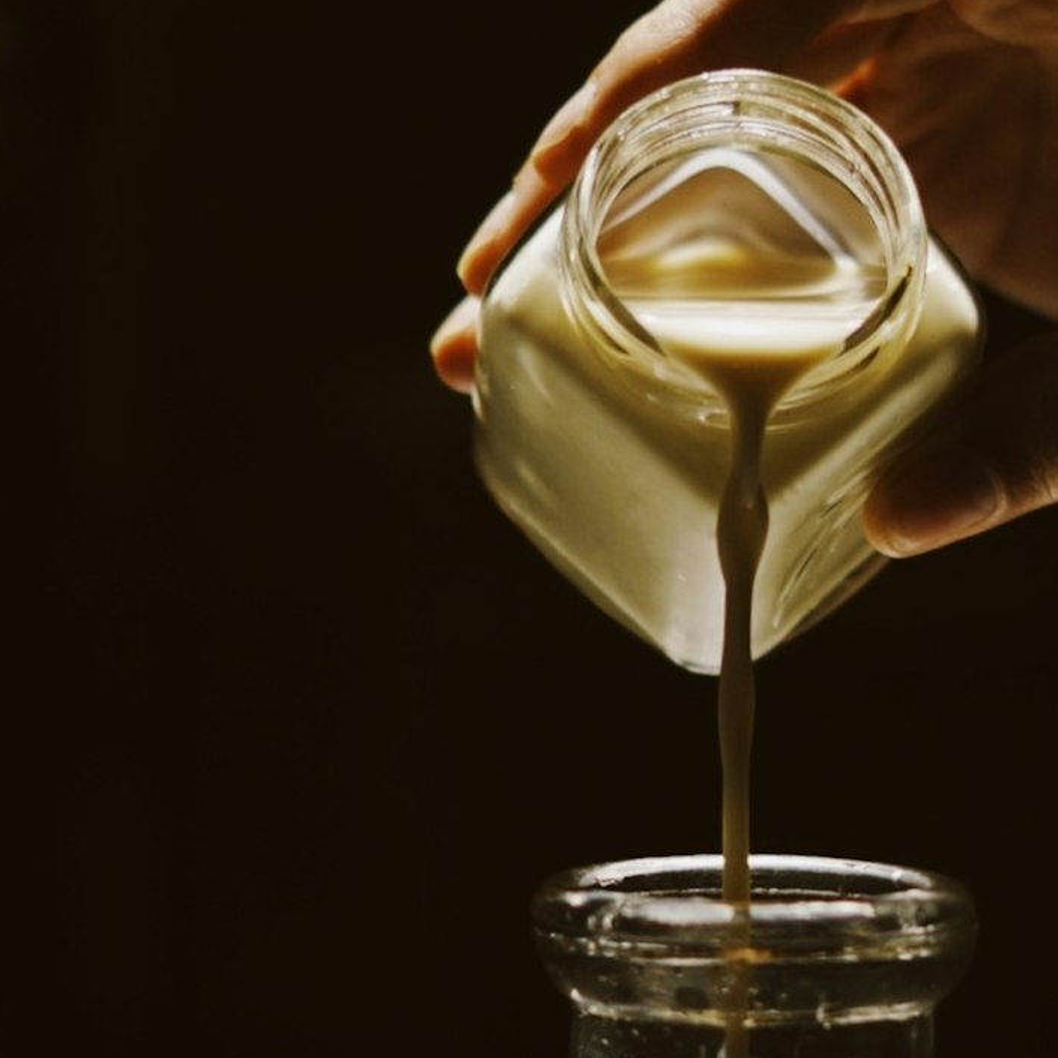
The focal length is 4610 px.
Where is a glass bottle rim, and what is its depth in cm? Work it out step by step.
Position in the image: (767, 924)
Edge pixels: (532, 908), (976, 918)
Apparent size = √((976 − 532)² + (918 − 908)²) = 444 px
True size ≈ 5.1 cm
Depth = focal length × true size ÷ apparent size = 4610 × 5.1 ÷ 444 = 53.0 cm
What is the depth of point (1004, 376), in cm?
62.6
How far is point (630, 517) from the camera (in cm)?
61.9
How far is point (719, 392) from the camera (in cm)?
59.5
